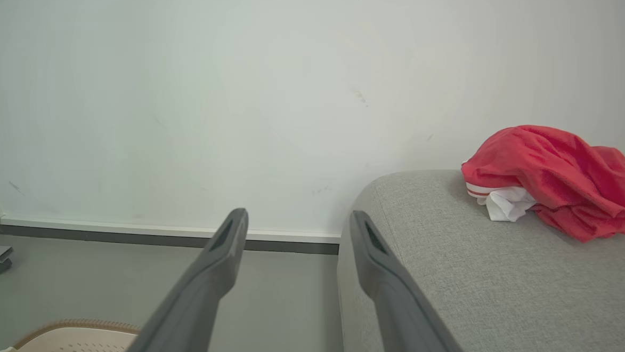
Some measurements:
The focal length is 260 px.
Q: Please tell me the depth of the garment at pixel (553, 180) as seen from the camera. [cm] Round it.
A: About 25 centimetres.
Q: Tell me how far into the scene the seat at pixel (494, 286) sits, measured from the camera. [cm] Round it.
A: About 23 centimetres.
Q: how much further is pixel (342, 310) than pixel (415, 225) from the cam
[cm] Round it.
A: About 10 centimetres.
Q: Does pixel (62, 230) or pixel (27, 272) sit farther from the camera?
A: Pixel (62, 230).
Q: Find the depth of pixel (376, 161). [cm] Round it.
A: About 59 centimetres.
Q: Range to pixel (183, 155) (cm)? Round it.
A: About 59 centimetres.
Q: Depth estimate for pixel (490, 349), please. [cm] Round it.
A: About 18 centimetres.
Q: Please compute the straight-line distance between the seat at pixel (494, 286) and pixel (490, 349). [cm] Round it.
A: About 6 centimetres.
